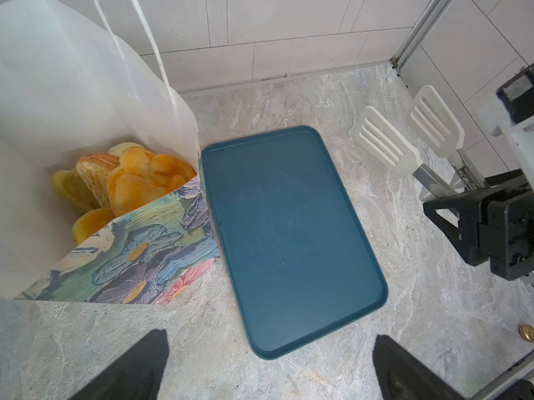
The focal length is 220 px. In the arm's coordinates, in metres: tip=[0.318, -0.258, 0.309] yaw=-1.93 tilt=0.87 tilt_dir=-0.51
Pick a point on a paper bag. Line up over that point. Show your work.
Paper bag: at (48, 104)
Going straight down, the gripper lands at: (238, 320)
Gap right in the image ≈ -0.208 m
Gap up in the image ≈ 0.195 m
Image right, in the arm's axes = (cos(yaw), sin(yaw)) = (cos(-1.93), sin(-1.93)) = (-0.352, -0.936)
Image up, in the arm's axes = (-sin(yaw), cos(yaw)) = (0.936, -0.352)
Move = gap right × image right + gap up × image up = -0.208 × (-0.352, -0.936) + 0.195 × (0.936, -0.352) = (0.256, 0.126) m
Target = tip + move = (0.318, -0.258) + (0.256, 0.126) = (0.574, -0.132) m
Distance to move = √(0.256² + 0.126²) = 0.285 m
Lined up before moving (within 0.02 m)? 0.285 ≥ 0.02, so no
